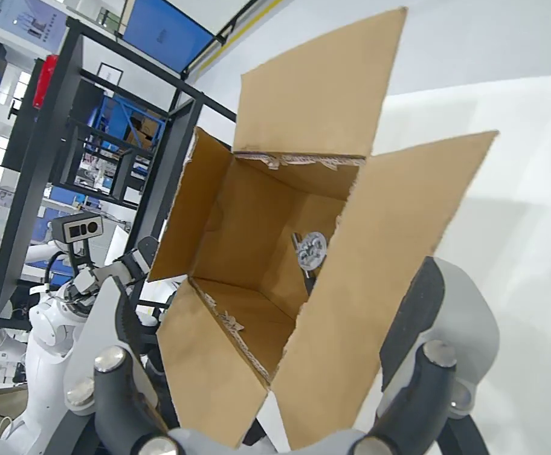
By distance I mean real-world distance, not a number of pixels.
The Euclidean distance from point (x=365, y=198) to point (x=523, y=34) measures 1153 millimetres.
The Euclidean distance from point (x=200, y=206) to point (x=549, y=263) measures 454 millimetres.
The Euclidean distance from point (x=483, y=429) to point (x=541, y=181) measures 249 millimetres.
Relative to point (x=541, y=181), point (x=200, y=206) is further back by 213 millimetres.
